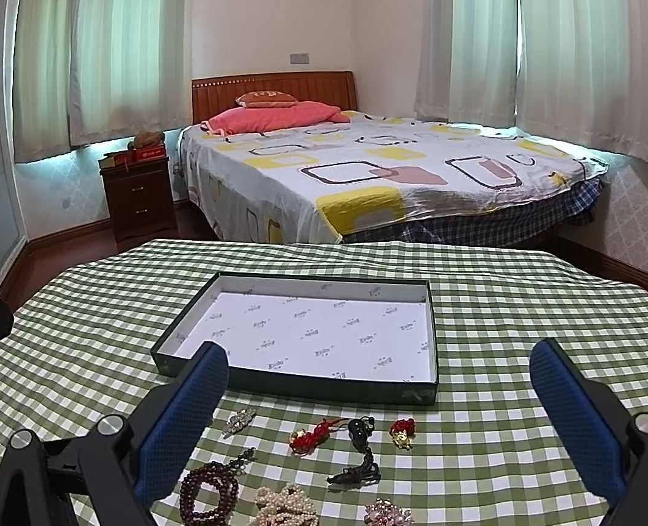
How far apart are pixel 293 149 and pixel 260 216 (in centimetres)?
46.1

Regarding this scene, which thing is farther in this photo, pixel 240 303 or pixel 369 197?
pixel 369 197

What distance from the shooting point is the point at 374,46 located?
2.612 metres

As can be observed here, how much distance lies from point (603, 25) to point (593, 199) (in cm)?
81.9

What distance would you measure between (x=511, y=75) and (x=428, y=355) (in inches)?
72.39

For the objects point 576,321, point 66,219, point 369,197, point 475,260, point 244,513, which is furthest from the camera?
point 66,219

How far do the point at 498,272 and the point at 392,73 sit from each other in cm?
239.1

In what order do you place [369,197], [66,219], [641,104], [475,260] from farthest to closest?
1. [66,219]
2. [641,104]
3. [369,197]
4. [475,260]

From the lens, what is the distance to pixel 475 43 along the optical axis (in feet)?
5.597

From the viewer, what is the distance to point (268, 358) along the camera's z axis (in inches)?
17.69

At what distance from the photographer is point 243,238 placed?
130.4 cm

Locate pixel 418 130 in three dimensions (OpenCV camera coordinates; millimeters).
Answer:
(516, -744, 1952)

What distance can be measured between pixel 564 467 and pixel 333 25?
3295 millimetres

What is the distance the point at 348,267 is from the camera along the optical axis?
631 mm

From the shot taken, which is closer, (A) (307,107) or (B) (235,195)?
(B) (235,195)

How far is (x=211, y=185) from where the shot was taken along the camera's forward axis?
162.9cm

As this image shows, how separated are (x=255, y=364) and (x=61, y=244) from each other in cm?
258.3

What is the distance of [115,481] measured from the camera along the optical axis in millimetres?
55

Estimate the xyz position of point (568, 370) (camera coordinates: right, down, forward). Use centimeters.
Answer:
(6.5, 3.0, 8.2)

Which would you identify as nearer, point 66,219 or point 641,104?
point 641,104

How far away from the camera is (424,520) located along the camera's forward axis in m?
0.244

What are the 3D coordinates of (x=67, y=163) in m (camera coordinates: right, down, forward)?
(-1.842, -0.652, 2.117)

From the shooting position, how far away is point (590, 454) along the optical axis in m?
0.063
